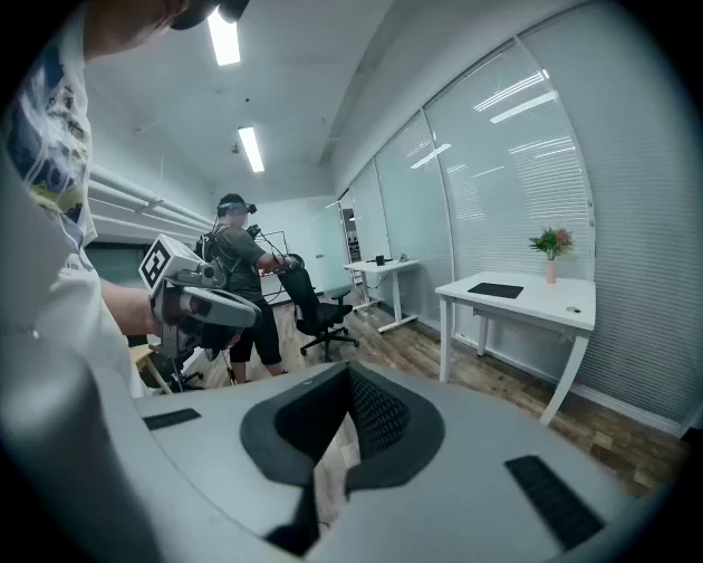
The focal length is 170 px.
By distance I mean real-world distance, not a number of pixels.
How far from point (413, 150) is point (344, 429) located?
107.14 inches

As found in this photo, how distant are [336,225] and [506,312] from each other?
14.950ft

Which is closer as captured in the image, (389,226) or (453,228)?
(453,228)

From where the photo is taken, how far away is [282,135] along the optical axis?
2.835 meters

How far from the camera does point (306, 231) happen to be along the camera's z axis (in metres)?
4.479

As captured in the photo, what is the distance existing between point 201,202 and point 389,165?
4.495 meters

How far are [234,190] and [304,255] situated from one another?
111.40 inches

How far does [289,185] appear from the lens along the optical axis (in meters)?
4.292

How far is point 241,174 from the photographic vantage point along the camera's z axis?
3785 mm

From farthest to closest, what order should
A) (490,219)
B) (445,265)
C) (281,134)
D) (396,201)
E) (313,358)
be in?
(281,134) > (396,201) > (313,358) > (445,265) > (490,219)

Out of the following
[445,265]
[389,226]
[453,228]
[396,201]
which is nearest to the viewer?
[453,228]

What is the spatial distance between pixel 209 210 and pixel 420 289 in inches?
210.80

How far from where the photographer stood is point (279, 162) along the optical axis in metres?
3.841

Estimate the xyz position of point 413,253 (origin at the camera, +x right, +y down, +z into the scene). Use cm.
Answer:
(79.8, -36.6, 208.0)

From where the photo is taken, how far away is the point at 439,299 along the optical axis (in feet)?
5.901

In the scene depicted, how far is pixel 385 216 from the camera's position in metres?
2.504

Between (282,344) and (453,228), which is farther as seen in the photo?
(282,344)

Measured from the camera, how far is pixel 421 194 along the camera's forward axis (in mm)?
1701

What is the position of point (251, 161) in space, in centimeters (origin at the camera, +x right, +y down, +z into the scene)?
(-180.3, -216.2, 239.2)

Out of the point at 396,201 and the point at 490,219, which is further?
the point at 396,201

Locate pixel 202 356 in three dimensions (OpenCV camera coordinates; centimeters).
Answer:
(-237.2, 120.9, 204.1)

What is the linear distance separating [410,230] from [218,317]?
2.201m

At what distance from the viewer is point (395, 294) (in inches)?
82.09
